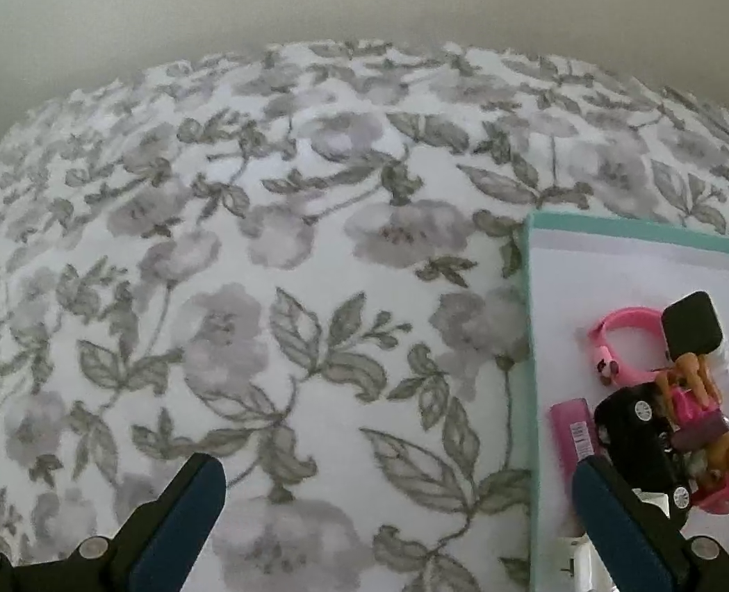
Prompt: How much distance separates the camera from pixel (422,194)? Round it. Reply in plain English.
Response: I'd estimate 28 cm.

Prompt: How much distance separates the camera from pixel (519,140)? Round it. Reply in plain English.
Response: I'd estimate 29 cm.

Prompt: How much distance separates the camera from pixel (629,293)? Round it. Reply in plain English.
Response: I'd estimate 22 cm.

